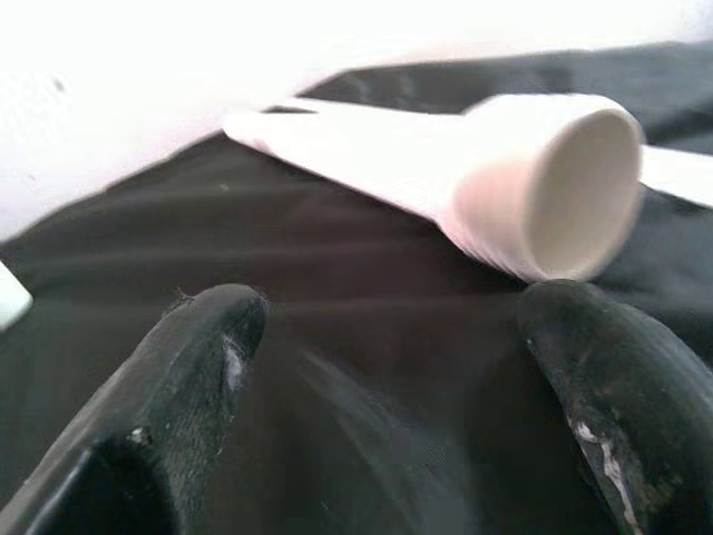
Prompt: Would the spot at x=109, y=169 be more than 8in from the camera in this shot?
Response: Yes

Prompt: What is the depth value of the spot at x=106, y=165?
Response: It's roughly 51.3cm from the lens.

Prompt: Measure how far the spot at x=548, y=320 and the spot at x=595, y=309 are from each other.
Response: I'd say 1.2cm.

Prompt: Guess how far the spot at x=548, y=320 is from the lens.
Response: It's about 9.0cm away.

